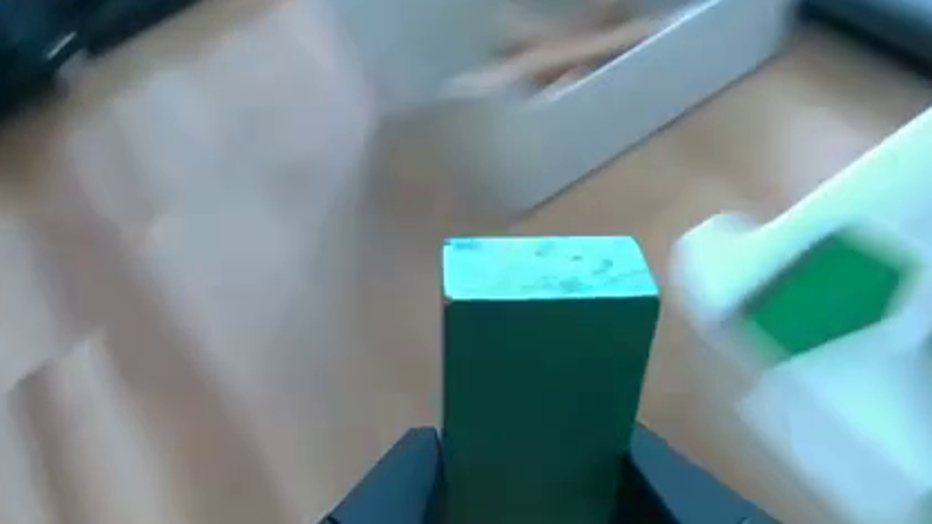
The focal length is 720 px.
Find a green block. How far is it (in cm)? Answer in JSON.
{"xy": [551, 297], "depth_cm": 8.0}
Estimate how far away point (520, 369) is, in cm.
8.5
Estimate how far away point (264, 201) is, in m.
0.362
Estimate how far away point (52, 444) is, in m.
0.308
